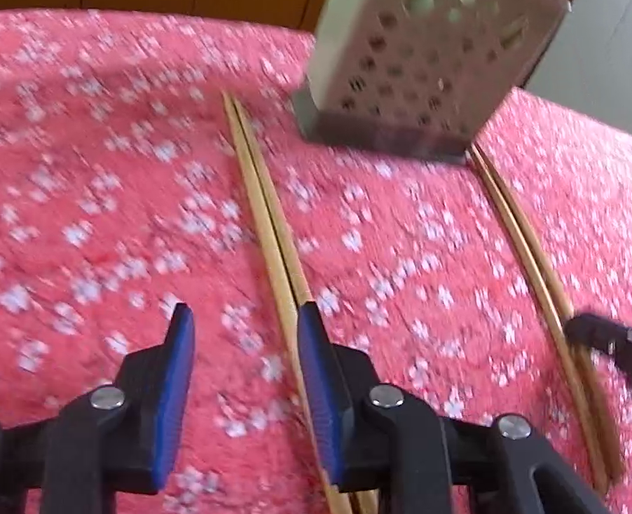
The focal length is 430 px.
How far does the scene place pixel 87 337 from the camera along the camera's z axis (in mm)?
145

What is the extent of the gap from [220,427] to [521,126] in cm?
40.7

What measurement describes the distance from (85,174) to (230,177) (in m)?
0.075

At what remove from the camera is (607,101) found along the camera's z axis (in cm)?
140.6

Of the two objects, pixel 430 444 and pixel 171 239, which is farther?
pixel 171 239

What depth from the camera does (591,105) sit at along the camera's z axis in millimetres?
1491

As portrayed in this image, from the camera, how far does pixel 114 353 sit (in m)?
0.146

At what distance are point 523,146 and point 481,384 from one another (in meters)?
0.265

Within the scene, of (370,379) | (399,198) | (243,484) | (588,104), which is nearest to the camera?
(370,379)

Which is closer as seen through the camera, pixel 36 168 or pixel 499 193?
pixel 36 168

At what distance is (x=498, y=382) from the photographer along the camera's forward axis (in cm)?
19.8

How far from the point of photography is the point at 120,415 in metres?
0.072

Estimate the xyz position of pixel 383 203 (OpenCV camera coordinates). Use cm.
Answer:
(3.9, -3.0, 24.5)

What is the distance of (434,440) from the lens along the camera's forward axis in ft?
0.237

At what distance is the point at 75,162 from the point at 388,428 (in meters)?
0.191

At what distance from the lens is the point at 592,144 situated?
0.472 meters

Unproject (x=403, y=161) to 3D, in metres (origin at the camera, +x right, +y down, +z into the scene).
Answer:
(0.060, -0.062, 0.281)
